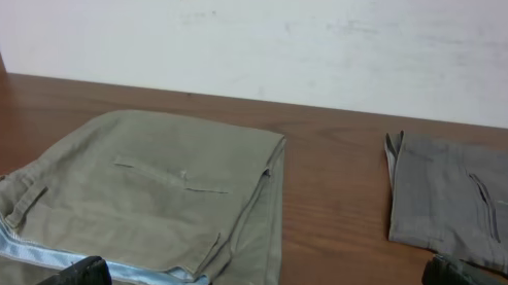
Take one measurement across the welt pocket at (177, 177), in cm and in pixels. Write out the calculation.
Actual span ~ 12.4 cm
Endpoints: (113, 161), (228, 190)
Apparent span = sqrt((228 - 113)**2 + (190 - 161)**2) = 119 px
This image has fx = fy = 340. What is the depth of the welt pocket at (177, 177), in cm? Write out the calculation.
Depth = focal length * actual span / apparent span = 340 * 12.4 / 119 = 35.4 cm
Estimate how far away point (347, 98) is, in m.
0.589
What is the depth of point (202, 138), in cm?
42.0
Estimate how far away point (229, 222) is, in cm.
30.4
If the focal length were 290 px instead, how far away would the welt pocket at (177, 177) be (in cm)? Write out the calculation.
Depth = focal length * actual span / apparent span = 290 * 12.4 / 119 = 30.2 cm
